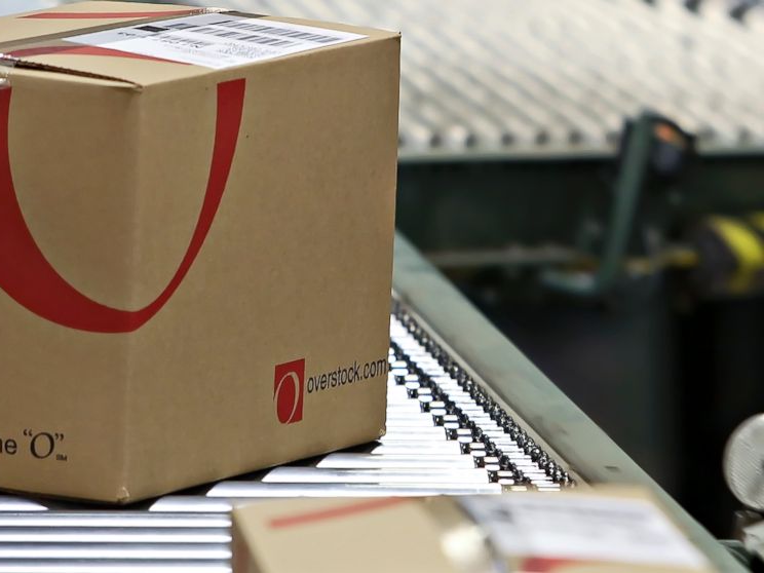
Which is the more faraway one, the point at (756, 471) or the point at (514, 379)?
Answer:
point at (514, 379)
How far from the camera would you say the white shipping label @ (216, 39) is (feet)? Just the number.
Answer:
4.4
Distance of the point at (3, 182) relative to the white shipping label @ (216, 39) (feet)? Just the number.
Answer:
0.6
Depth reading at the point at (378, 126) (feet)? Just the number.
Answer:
4.4
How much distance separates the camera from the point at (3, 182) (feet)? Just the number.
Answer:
4.1
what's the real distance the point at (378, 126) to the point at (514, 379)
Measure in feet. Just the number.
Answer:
0.9
